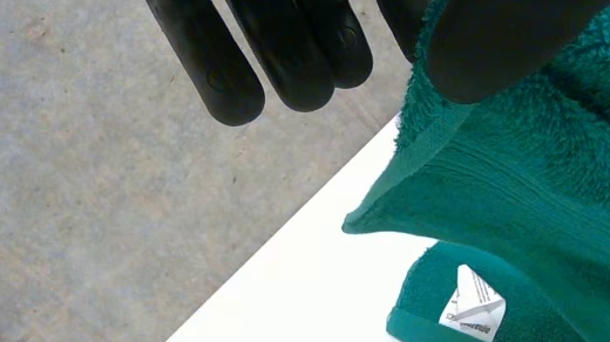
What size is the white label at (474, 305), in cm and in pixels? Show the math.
Actual span ≈ 3.5 cm
Opposite edges: (464, 331), (484, 281)
Apparent span = sqrt((484 - 464)^2 + (331 - 281)^2) = 54 px
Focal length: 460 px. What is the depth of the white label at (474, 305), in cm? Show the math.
Depth = focal length * actual span / apparent span = 460 * 3.5 / 54 = 29.8 cm
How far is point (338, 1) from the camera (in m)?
0.139
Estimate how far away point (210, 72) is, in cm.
11.6
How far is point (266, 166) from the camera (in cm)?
67.1
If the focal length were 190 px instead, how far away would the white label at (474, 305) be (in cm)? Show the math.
Depth = focal length * actual span / apparent span = 190 * 3.5 / 54 = 12.3 cm
